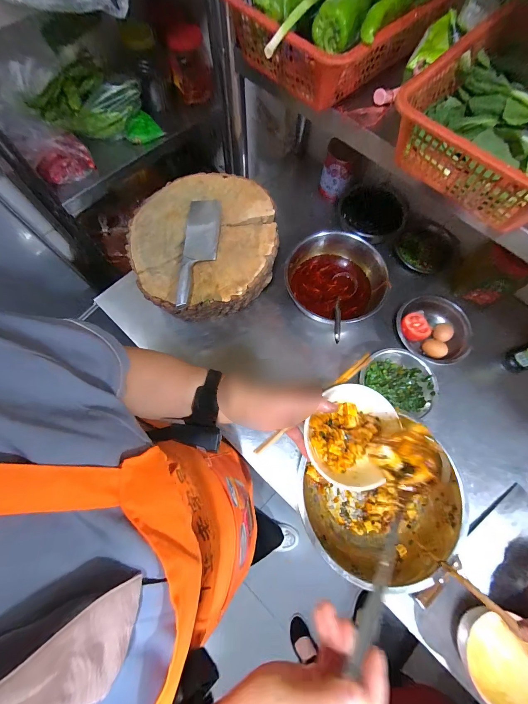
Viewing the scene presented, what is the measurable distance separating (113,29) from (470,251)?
1.04 m

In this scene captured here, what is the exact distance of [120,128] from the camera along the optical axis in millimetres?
825

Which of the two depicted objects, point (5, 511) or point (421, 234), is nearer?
point (5, 511)

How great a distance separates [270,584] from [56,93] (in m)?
1.77

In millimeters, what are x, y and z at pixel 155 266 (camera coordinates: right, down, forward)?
(-242, -191, 620)

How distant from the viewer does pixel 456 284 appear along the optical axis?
71.4 centimetres

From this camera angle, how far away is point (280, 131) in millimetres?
935

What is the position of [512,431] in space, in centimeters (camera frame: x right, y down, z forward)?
(58.0, 18.6, 65.0)

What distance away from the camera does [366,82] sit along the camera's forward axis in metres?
0.48

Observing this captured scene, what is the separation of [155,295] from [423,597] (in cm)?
80.7

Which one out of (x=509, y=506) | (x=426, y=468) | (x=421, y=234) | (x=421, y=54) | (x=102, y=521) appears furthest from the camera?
(x=421, y=234)

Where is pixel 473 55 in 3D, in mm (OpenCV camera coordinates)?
(317, -447, 421)

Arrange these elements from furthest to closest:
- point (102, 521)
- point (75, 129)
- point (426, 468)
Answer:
point (75, 129)
point (426, 468)
point (102, 521)

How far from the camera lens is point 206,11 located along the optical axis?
70.3cm

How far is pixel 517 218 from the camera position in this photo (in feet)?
1.19

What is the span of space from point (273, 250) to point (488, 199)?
15.12 inches

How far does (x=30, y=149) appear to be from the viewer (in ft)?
2.29

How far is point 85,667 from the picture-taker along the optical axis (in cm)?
16.7

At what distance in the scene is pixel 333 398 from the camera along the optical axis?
426mm

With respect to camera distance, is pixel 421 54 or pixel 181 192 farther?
pixel 181 192

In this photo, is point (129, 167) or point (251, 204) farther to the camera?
point (129, 167)

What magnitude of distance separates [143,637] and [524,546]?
0.78 metres

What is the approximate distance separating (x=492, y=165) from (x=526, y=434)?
24.70 inches
